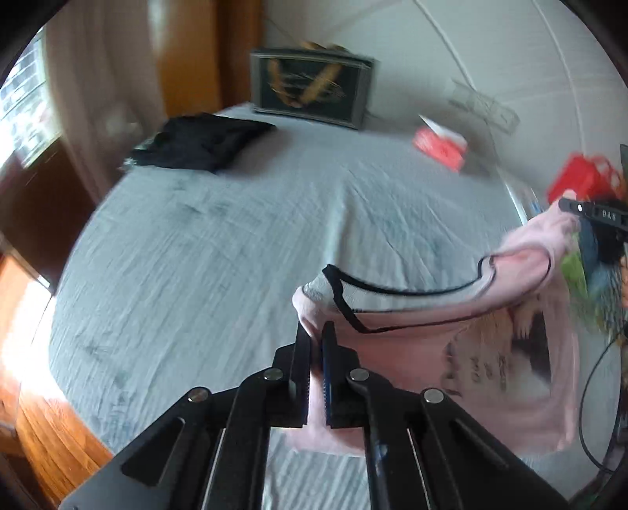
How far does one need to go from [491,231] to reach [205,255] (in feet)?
1.560

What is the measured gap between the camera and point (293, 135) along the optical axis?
17.57 inches

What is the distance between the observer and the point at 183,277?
25.8 cm

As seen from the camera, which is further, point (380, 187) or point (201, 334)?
point (380, 187)

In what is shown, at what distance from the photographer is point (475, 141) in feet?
1.974

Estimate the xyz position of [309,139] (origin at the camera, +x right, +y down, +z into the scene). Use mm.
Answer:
(-6, -253, 440)

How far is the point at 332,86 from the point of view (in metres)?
0.408

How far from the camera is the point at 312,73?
1.291 ft

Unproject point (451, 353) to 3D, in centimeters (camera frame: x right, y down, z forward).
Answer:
(14.3, 9.1, 20.6)

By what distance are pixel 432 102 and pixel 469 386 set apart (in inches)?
30.65

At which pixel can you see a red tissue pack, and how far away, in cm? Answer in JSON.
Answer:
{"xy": [440, 147], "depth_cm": 43.0}

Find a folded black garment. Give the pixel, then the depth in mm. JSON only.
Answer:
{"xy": [200, 141], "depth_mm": 364}

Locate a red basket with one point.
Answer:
(581,179)

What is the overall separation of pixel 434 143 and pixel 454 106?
1.054 feet

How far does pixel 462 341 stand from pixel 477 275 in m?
0.134

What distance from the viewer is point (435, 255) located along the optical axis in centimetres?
31.0

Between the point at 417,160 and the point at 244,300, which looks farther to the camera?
the point at 417,160

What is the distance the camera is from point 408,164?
430mm

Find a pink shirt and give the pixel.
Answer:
(432, 353)

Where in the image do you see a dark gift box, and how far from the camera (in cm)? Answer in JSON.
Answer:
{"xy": [310, 90], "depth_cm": 42.8}

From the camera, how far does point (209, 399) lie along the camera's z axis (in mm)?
65

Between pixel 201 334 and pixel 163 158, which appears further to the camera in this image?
pixel 163 158

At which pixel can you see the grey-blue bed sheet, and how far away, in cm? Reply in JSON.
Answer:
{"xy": [236, 243], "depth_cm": 29.0}
